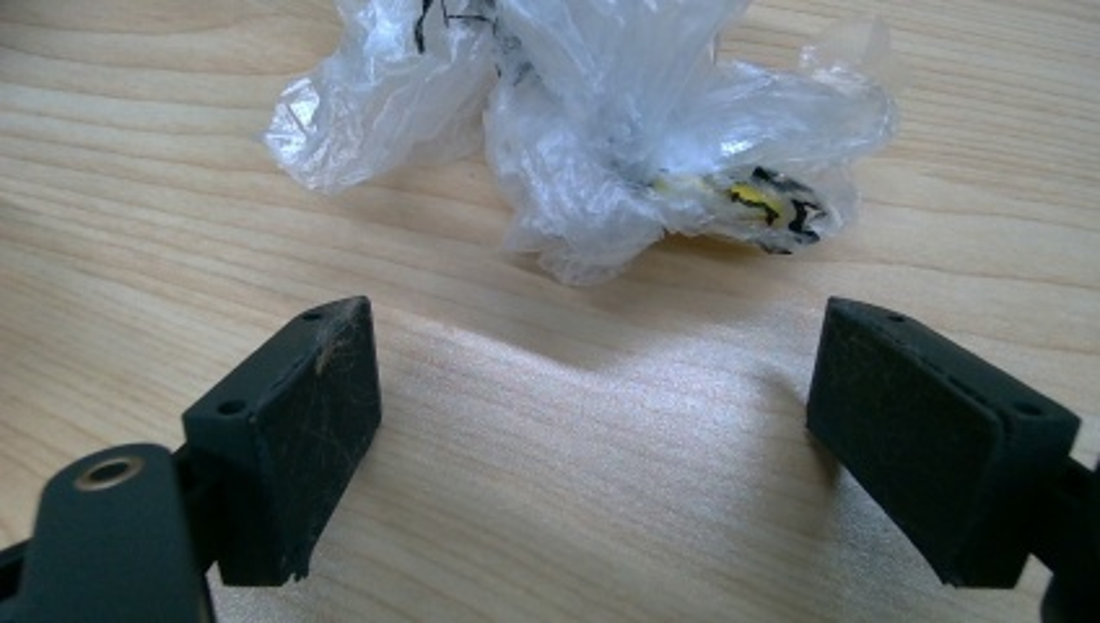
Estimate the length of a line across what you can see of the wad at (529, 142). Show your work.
Actual span ~ 10.5 cm
Endpoints: (265, 142), (885, 142)
Span in the image = 885 - 265 = 620 px
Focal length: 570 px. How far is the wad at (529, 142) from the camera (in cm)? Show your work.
Depth = focal length * actual span / span in the image = 570 * 10.5 / 620 = 9.7 cm
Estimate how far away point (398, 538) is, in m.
0.092
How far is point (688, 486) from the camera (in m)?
0.096
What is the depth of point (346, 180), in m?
0.094
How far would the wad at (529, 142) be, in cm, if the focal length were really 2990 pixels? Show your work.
Depth = focal length * actual span / span in the image = 2990 * 10.5 / 620 = 50.6 cm
